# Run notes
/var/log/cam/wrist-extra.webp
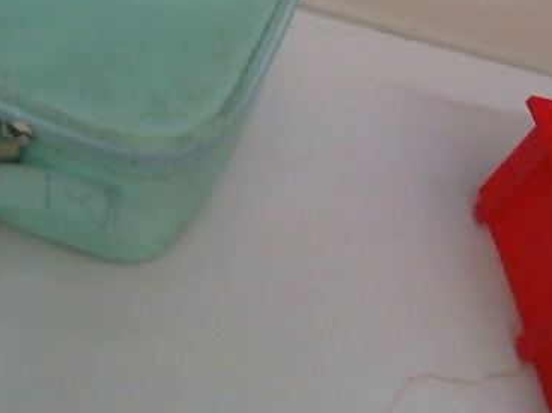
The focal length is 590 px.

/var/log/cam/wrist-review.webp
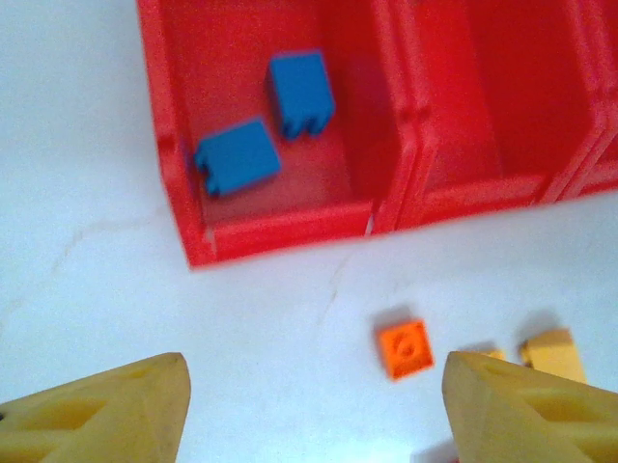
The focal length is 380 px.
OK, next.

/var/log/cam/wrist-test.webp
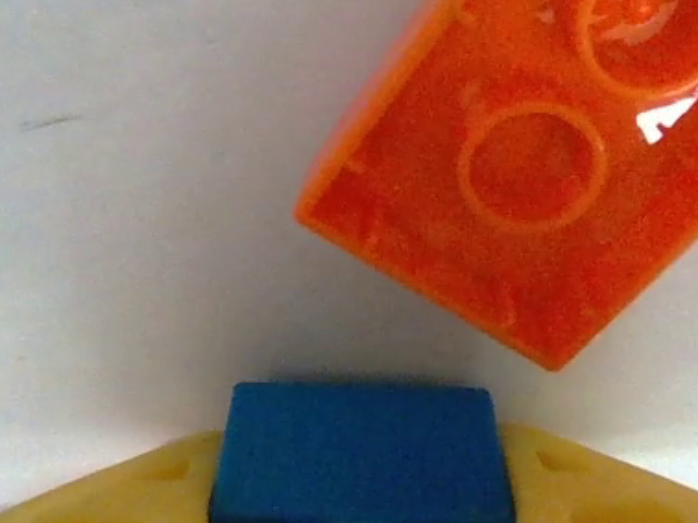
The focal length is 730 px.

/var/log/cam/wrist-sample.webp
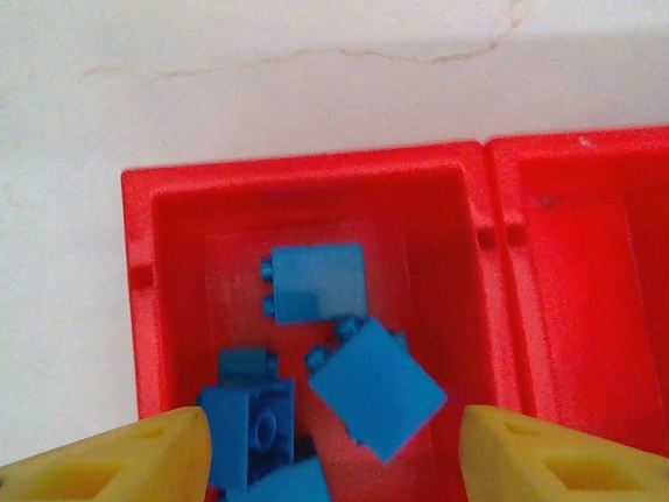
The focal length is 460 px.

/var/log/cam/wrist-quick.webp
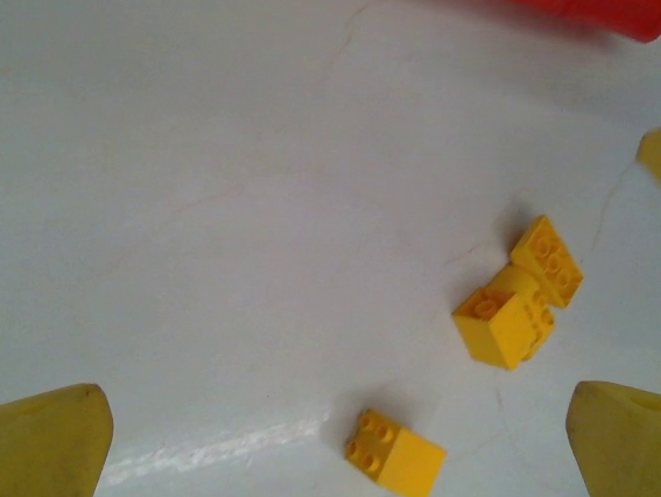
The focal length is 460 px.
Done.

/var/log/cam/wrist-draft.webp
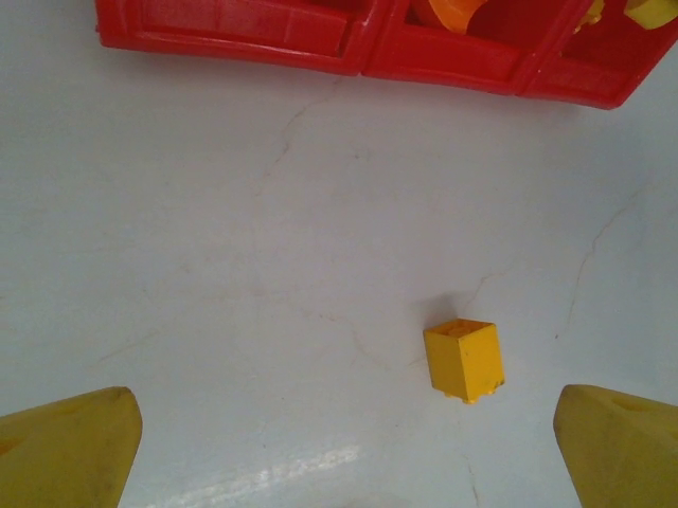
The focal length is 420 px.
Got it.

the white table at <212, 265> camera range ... 204 mm
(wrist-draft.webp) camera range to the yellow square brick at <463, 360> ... 241 mm
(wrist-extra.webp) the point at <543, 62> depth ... 534 mm
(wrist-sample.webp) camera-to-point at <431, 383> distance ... 157 mm
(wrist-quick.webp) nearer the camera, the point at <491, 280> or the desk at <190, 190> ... the desk at <190, 190>
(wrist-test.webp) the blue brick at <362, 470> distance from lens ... 80 mm
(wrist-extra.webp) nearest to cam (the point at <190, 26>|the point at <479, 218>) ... the point at <190, 26>
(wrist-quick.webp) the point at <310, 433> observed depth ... 250 mm
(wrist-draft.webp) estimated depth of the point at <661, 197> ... 416 mm
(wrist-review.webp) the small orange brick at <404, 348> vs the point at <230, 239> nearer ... the point at <230, 239>
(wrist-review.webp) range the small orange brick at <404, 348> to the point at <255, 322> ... 98 mm
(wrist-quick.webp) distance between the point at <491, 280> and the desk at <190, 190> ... 210 mm
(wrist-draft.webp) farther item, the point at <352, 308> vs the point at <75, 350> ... the point at <352, 308>
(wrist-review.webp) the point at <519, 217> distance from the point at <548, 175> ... 53 mm
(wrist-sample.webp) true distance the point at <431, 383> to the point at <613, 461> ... 90 mm
